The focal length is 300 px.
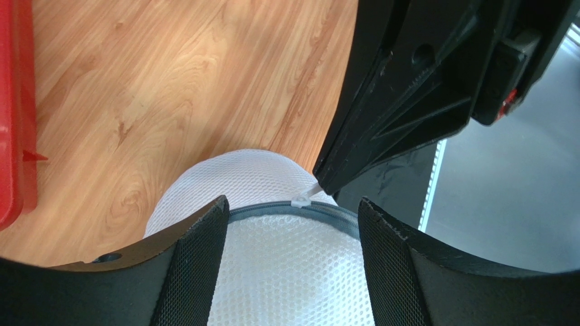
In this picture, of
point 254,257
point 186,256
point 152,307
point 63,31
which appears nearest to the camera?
point 152,307

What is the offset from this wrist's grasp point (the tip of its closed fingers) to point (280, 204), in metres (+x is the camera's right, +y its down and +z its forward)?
(-0.007, 0.002, 0.012)

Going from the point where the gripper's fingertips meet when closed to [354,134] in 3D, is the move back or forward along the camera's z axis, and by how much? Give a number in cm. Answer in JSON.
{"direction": "back", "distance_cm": 1.9}

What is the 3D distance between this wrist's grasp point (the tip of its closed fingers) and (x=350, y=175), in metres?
0.033

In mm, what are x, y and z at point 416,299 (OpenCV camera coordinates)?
(32, 35, 77)

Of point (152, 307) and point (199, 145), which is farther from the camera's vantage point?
point (199, 145)

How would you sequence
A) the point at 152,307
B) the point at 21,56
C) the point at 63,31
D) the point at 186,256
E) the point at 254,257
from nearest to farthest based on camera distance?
1. the point at 152,307
2. the point at 186,256
3. the point at 254,257
4. the point at 21,56
5. the point at 63,31

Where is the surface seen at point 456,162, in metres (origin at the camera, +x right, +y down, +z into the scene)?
(0.230, -0.004, 0.413)

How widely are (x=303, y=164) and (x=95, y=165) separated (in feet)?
0.671

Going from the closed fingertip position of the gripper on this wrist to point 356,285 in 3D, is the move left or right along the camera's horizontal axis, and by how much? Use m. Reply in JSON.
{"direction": "right", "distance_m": 0.036}

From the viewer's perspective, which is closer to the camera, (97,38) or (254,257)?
(254,257)

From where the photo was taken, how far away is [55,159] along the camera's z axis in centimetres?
25.7

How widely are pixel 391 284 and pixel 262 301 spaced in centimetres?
8.6

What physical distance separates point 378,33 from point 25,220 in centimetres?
30.2

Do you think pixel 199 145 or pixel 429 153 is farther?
pixel 429 153

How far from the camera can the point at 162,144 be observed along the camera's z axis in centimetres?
28.9

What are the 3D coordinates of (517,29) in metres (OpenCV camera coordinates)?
(0.084, -0.051, 0.109)

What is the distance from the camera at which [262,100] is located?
33.4 cm

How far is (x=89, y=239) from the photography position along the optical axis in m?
0.254

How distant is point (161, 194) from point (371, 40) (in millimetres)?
241

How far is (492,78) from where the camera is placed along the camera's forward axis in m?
0.120

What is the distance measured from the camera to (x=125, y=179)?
272mm

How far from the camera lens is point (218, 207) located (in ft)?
0.417

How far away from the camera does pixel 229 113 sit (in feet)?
1.045

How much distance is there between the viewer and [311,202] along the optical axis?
162mm

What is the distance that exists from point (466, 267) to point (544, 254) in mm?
517

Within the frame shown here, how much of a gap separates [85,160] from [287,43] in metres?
0.250
